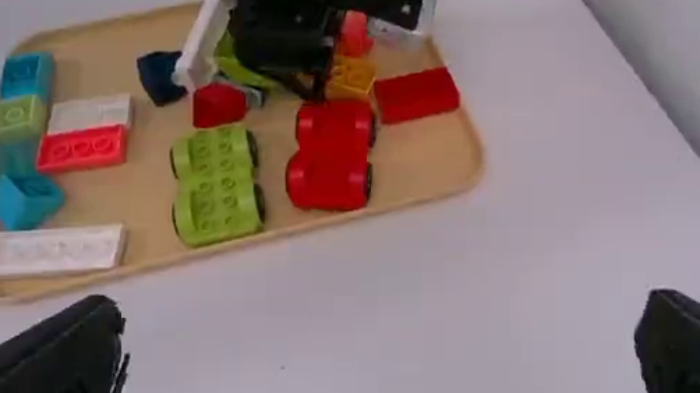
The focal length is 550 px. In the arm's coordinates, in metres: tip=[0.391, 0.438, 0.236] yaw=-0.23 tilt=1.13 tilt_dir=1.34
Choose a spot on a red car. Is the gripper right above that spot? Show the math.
Red car: at (332, 174)
Going straight down, the gripper lands: below the picture
Error right in the picture ≈ -0.036 m
Error up in the picture ≈ 0.189 m
Picture right, in the arm's axes = (cos(yaw), sin(yaw)) = (cos(-0.23), sin(-0.23)) = (0.974, -0.228)
Picture up, in the arm's axes = (-sin(yaw), cos(yaw)) = (0.228, 0.974)
Move = error right × picture right + error up × picture up = -0.036 × (0.974, -0.228) + 0.189 × (0.228, 0.974) = (0.008, 0.192) m
Target = tip + move = (0.391, 0.438) + (0.008, 0.192) = (0.399, 0.630) m
Length of the move = √(0.008² + 0.192²) = 0.192 m
Lined up (within 0.02 m)? 0.192 ≥ 0.02, so no
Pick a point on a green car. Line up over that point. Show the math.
Green car: at (218, 187)
Going straight down, the gripper lands: below the picture
Error right in the picture ≈ -0.120 m
Error up in the picture ≈ 0.183 m
Picture right, in the arm's axes = (cos(yaw), sin(yaw)) = (cos(-0.23), sin(-0.23)) = (0.974, -0.228)
Picture up, in the arm's axes = (-sin(yaw), cos(yaw)) = (0.228, 0.974)
Move = error right × picture right + error up × picture up = -0.120 × (0.974, -0.228) + 0.183 × (0.228, 0.974) = (-0.075, 0.206) m
Target = tip + move = (0.391, 0.438) + (-0.075, 0.206) = (0.316, 0.644) m
Length of the move = √((-0.075)² + 0.206²) = 0.219 m
Lined up before the move (within 0.02 m)? 0.219 ≥ 0.02, so no
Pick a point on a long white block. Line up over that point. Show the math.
Long white block: at (50, 252)
Going straight down, the gripper lands: below the picture
Error right in the picture ≈ -0.231 m
Error up in the picture ≈ 0.137 m
Picture right, in the arm's axes = (cos(yaw), sin(yaw)) = (cos(-0.23), sin(-0.23)) = (0.974, -0.228)
Picture up, in the arm's axes = (-sin(yaw), cos(yaw)) = (0.228, 0.974)
Move = error right × picture right + error up × picture up = -0.231 × (0.974, -0.228) + 0.137 × (0.228, 0.974) = (-0.194, 0.186) m
Target = tip + move = (0.391, 0.438) + (-0.194, 0.186) = (0.197, 0.624) m
Length of the move = √((-0.194)² + 0.186²) = 0.269 m
Lined up before the move (within 0.02 m)? 0.269 ≥ 0.02, so no
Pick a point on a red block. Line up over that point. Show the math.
Red block: at (82, 148)
Going straight down, the gripper lands: below the picture
Error right in the picture ≈ -0.238 m
Error up in the picture ≈ 0.227 m
Picture right, in the arm's axes = (cos(yaw), sin(yaw)) = (cos(-0.23), sin(-0.23)) = (0.974, -0.228)
Picture up, in the arm's axes = (-sin(yaw), cos(yaw)) = (0.228, 0.974)
Move = error right × picture right + error up × picture up = -0.238 × (0.974, -0.228) + 0.227 × (0.228, 0.974) = (-0.180, 0.275) m
Target = tip + move = (0.391, 0.438) + (-0.180, 0.275) = (0.211, 0.713) m
Length of the move = √((-0.180)² + 0.275²) = 0.329 m
Lined up before the move (within 0.02 m)? 0.329 ≥ 0.02, so no
